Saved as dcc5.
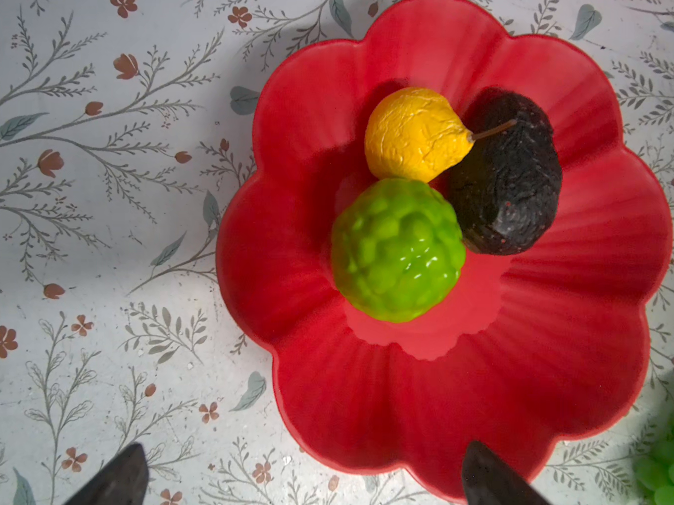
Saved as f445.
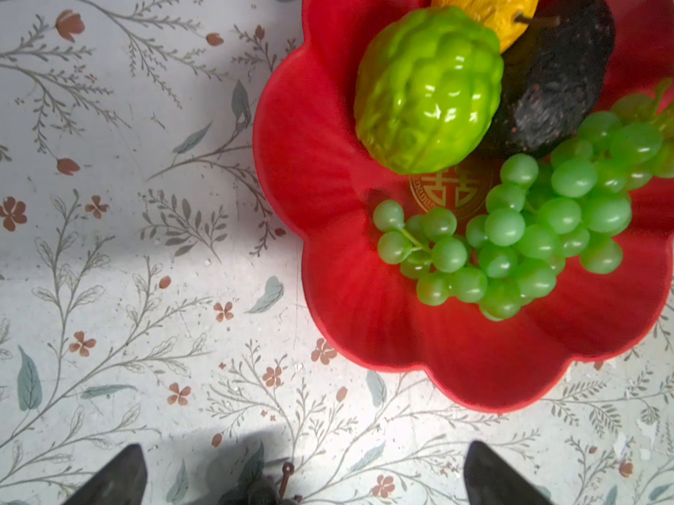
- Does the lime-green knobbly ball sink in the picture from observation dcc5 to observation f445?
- No
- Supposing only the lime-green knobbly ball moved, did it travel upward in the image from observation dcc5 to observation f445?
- Yes
